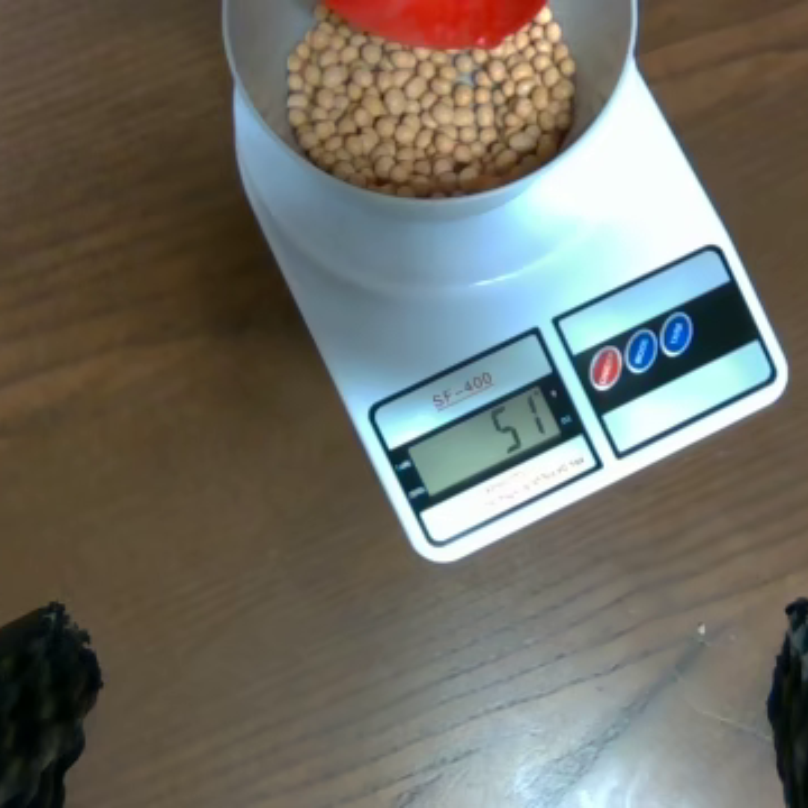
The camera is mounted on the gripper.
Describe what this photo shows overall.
A white digital kitchen scale sits on a brown wood-grain surface, with a round bowl of tan beans at the top of the photo. Something red partly covers the beans, and dark, rough-edged gripper tips show at the lower left and lower right.
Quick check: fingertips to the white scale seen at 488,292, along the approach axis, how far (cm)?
~18.0cm.
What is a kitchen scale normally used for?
It is used for weighing food and ingredients.
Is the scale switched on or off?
It is switched on, as digits are showing on its screen.
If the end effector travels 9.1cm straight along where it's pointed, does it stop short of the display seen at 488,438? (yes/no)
Yes.
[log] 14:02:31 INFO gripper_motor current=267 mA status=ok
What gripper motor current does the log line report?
The log line reports a gripper motor current of 267 mA.
